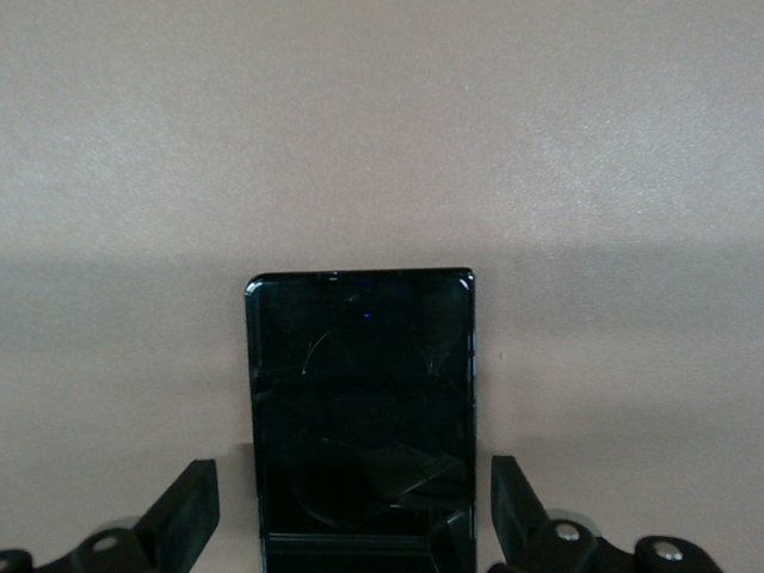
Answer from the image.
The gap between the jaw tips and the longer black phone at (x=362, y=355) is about 4.7 cm.
